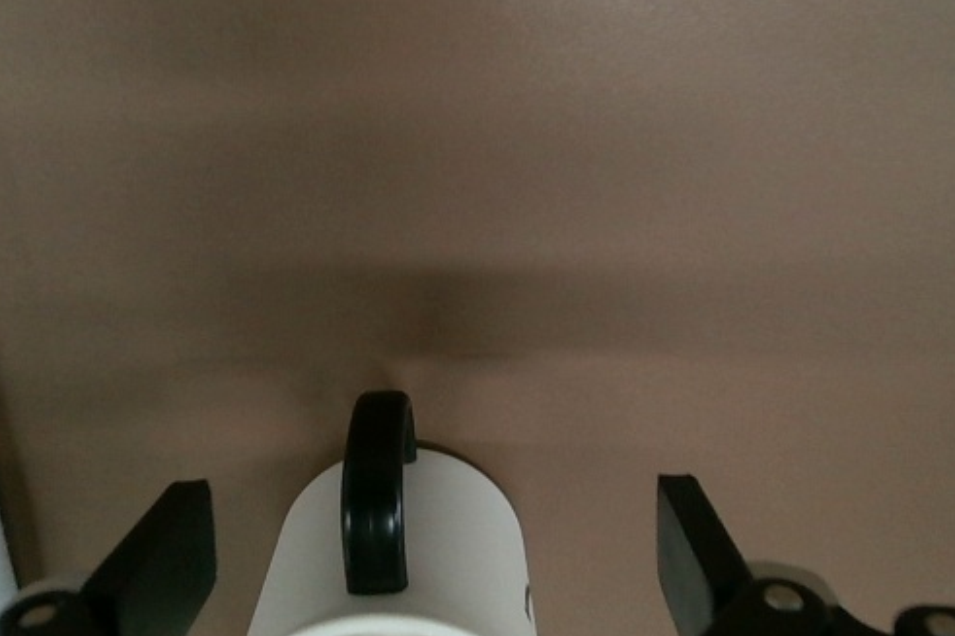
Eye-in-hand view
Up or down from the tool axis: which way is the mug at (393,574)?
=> You'd move down.
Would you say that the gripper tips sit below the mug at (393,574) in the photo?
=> No.
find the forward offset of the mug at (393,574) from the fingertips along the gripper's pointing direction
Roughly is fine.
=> I'd say 3 cm.
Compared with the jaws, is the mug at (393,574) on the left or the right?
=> The mug at (393,574)? left.
